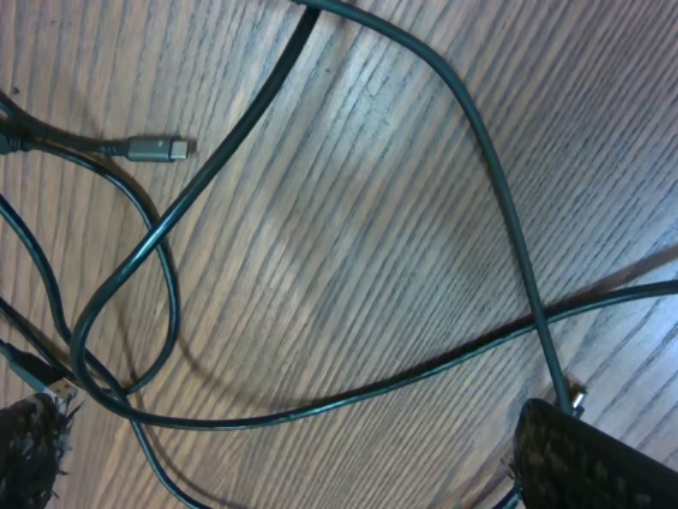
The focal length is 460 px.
<question>farther from camera: the spot at pixel [301, 212] than the spot at pixel [544, 423]? Write 1 for yes and 0 for no.</question>
<answer>1</answer>
<question>I want to know how far the spot at pixel [140, 69] is from the spot at pixel [543, 392]. (in mm) A rough figure will do. Write numbers in words.</question>
<answer>two hundred twenty-one millimetres</answer>
<question>Looking at this photo, what's the depth of the spot at pixel [543, 392] in mm? A rough figure will do. Write numbers in words.</question>
<answer>two hundred three millimetres</answer>
<question>What is the depth value of the spot at pixel [545, 228] in mm? A rough figure will do. Write numbers in words.</question>
<answer>one hundred eighty-one millimetres</answer>
<question>Estimate depth: the spot at pixel [329, 232]. (in mm) A rough figure will do. Write numbers in words.</question>
<answer>one hundred ninety-seven millimetres</answer>
<question>I want to know how far the spot at pixel [257, 195] is from the camera. (in mm) A rough figure will do. Write numbers in words.</question>
<answer>one hundred ninety-eight millimetres</answer>
<question>What's the 3D distance the spot at pixel [545, 228] to the spot at pixel [544, 423] in mm? A rough figure will do. Write numbers in words.</question>
<answer>one hundred eight millimetres</answer>
<question>Please report the distance between the lens and the spot at pixel [140, 69]. (in mm) A rough figure will do. Write numbers in words.</question>
<answer>one hundred eighty-nine millimetres</answer>
